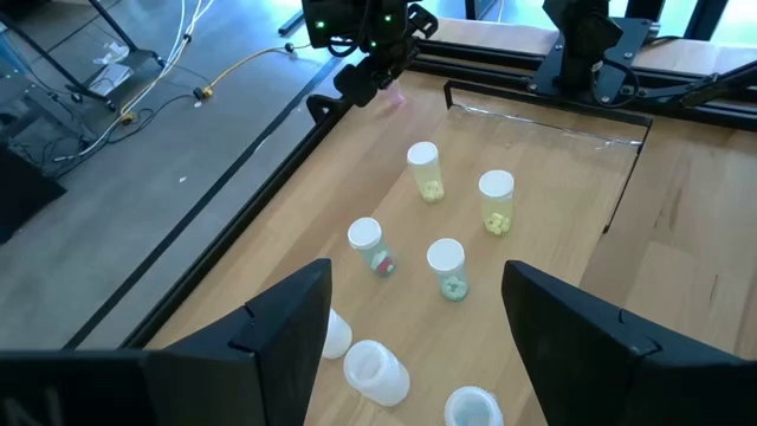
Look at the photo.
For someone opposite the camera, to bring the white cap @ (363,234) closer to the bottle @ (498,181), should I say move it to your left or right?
left
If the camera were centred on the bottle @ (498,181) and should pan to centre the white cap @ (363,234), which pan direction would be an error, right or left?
right
